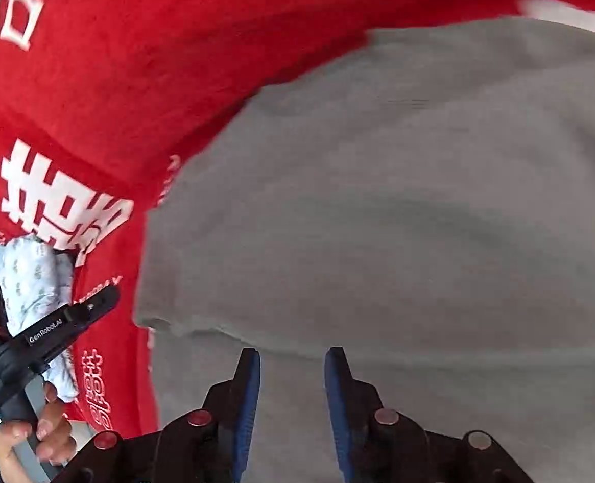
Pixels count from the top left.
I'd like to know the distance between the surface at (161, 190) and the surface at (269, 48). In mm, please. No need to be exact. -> 284 millimeters
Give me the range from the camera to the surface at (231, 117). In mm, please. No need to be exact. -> 308 millimeters
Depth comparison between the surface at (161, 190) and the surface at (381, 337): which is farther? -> The surface at (161, 190)
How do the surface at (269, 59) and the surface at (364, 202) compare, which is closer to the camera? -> The surface at (364, 202)
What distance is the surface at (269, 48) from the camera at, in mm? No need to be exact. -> 214 millimeters
